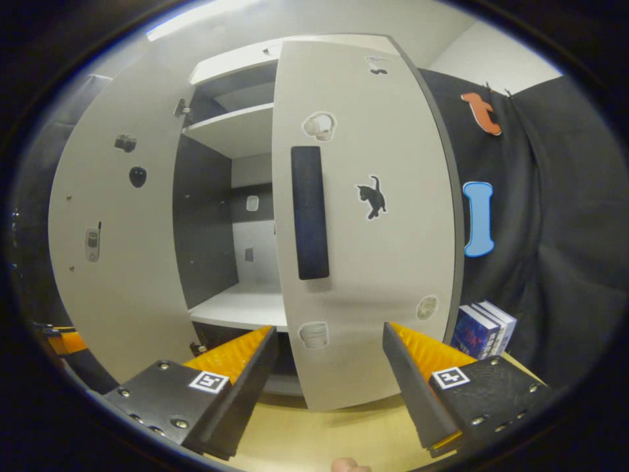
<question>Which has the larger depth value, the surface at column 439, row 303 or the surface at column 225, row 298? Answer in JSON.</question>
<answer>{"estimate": "surface at column 225, row 298"}</answer>
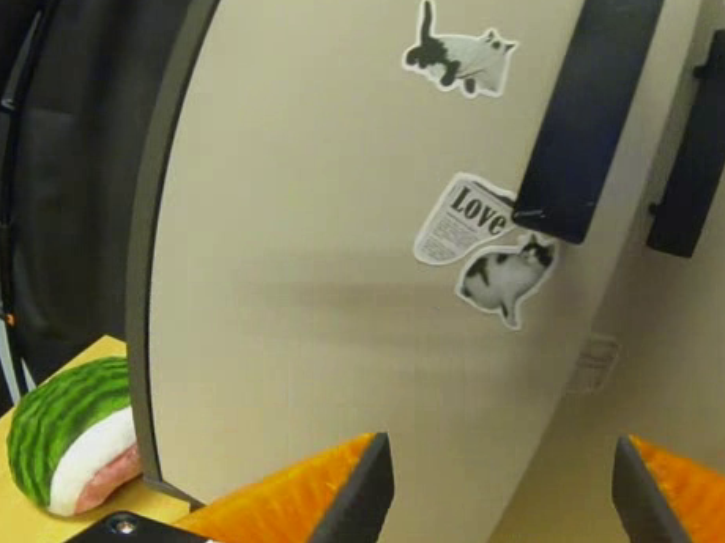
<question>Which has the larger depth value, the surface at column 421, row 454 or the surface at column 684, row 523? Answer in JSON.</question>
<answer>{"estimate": "surface at column 421, row 454"}</answer>
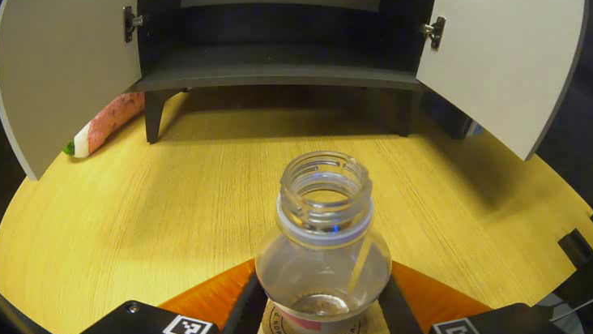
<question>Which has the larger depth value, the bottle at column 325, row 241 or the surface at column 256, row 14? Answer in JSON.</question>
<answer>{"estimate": "surface at column 256, row 14"}</answer>
